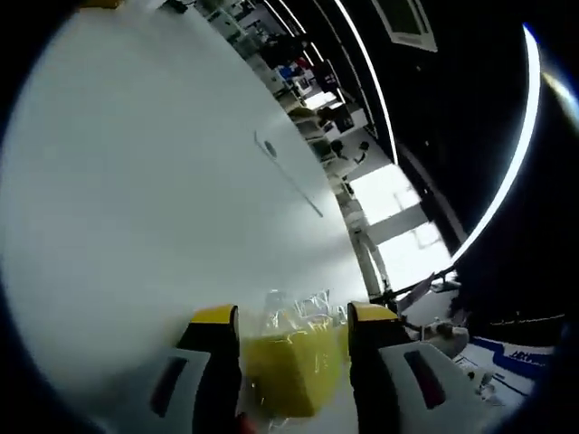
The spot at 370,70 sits 2956 mm from the camera.
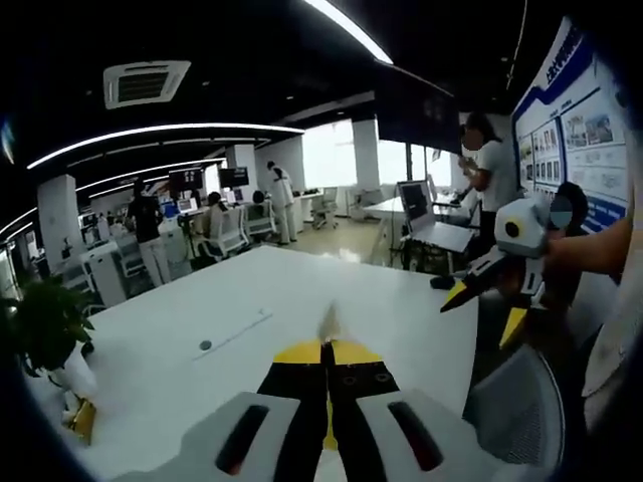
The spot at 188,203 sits 2886 mm from the camera.
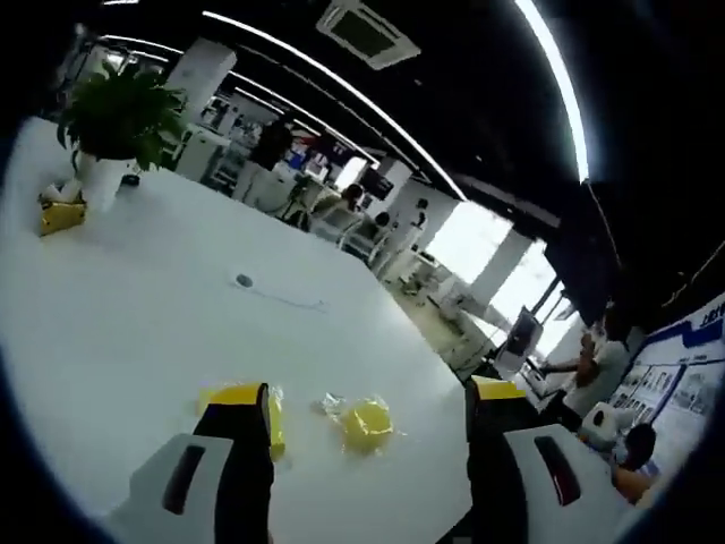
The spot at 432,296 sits 5323 mm from the camera.
